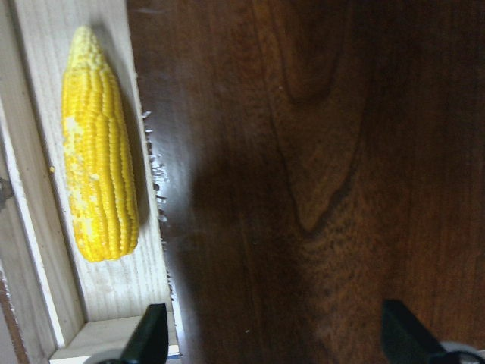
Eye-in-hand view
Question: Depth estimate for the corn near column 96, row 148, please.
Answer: 0.261 m

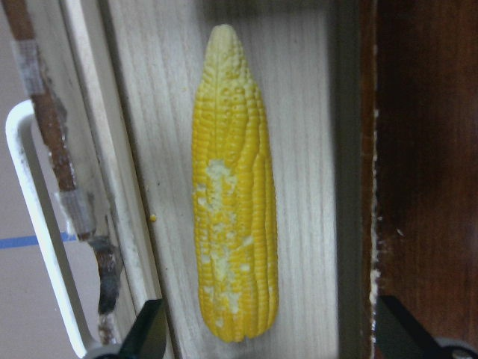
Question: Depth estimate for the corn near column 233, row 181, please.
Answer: 0.183 m

